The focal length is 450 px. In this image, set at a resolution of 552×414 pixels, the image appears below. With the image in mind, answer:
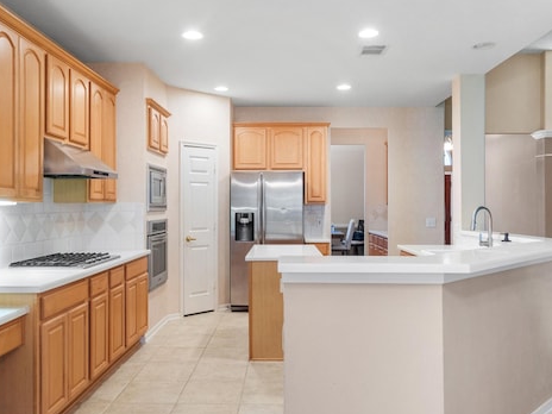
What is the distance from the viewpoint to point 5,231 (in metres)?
3.06

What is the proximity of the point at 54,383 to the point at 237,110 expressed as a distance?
15.1ft

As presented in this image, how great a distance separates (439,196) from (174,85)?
3.94 m

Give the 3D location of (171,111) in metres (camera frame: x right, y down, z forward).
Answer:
(-1.23, -1.13, 5.33)

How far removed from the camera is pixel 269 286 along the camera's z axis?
3.76 m

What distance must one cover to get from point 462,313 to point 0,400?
2.36 metres

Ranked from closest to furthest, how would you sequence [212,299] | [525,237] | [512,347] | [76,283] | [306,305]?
[306,305] → [512,347] → [76,283] → [525,237] → [212,299]

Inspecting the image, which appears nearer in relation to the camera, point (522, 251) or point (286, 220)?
point (522, 251)

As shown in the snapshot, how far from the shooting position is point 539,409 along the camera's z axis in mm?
2634

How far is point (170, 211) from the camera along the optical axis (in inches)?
202

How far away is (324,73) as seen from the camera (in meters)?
4.77

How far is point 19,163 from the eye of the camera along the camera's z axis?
8.72 ft

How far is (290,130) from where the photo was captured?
6.03 meters

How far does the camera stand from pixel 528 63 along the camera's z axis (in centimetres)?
572

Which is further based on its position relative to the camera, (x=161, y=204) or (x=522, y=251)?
(x=161, y=204)

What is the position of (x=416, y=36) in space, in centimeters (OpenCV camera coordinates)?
(117, -141, 375)

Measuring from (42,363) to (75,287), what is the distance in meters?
0.52

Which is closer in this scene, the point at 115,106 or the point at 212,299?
the point at 115,106

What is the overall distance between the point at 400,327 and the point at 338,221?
8.95 metres

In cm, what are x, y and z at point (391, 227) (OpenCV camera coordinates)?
(166, 30, 649)

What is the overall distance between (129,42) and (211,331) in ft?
9.54

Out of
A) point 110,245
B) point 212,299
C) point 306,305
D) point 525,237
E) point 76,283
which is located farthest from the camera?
point 212,299

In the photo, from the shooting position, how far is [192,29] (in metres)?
3.57
